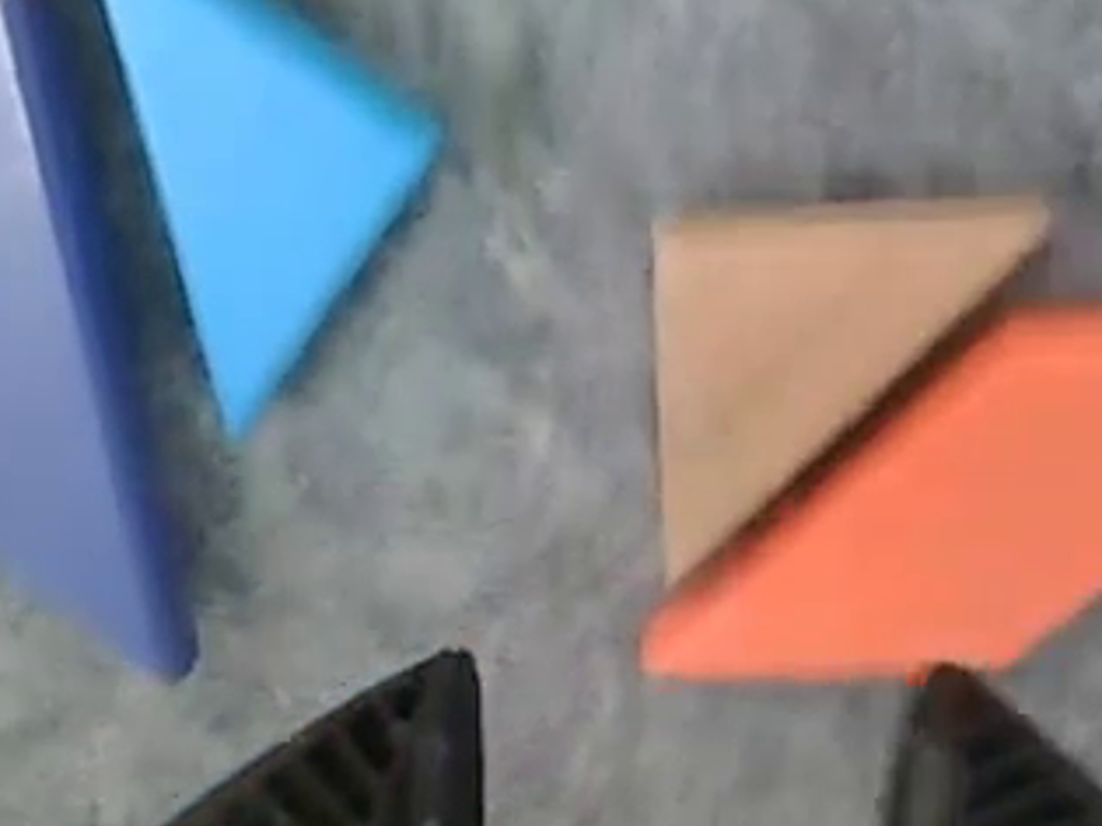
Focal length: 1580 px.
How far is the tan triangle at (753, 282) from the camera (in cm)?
14.8
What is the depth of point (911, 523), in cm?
14.9
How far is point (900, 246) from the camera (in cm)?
13.8
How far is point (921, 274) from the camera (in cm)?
13.9
